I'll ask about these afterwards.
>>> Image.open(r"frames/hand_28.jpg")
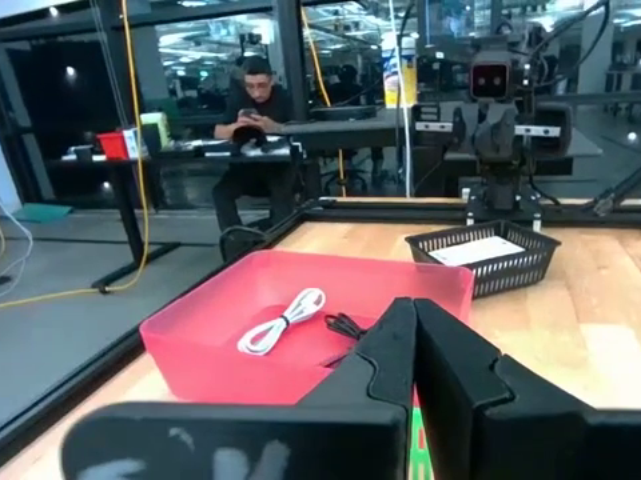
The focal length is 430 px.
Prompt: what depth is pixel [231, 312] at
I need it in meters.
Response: 0.47

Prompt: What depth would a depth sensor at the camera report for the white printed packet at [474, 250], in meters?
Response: 0.53

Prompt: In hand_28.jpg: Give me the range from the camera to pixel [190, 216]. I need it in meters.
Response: 3.99

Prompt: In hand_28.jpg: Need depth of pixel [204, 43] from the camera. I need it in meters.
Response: 3.56

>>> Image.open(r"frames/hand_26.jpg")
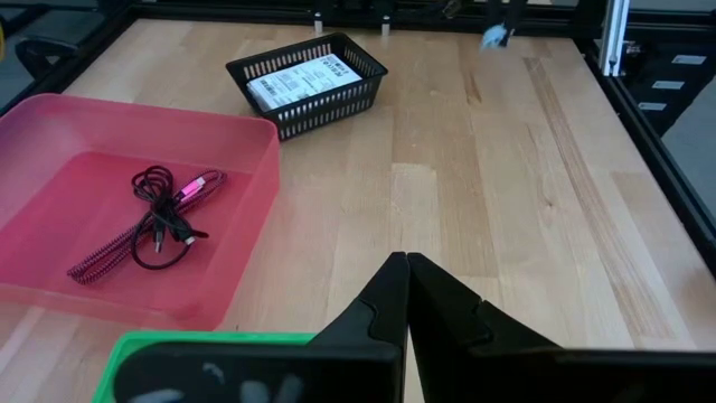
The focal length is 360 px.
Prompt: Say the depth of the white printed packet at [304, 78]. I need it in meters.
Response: 0.43

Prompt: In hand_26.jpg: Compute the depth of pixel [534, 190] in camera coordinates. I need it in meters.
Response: 0.37

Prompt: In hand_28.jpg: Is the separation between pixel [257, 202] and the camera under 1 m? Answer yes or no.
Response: No.

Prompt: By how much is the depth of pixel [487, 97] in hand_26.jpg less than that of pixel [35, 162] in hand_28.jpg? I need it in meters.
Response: 3.82

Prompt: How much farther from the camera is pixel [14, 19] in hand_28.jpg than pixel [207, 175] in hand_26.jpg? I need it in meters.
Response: 3.56

